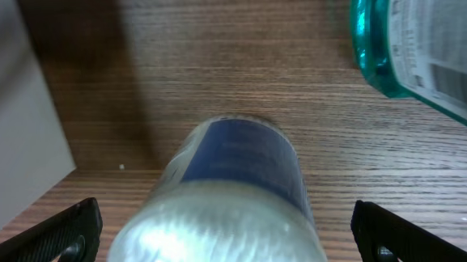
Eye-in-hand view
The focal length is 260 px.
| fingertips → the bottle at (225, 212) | 2.0 cm |
